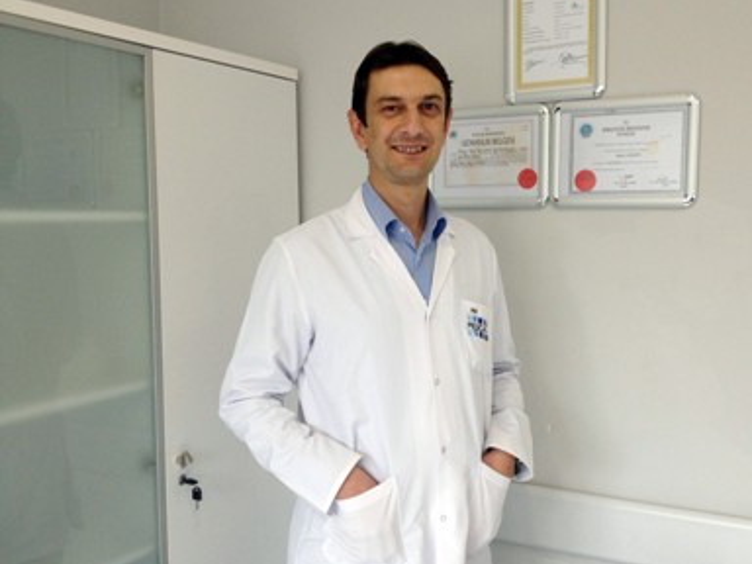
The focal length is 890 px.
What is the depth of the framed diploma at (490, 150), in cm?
214.3
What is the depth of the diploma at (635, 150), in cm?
198.8
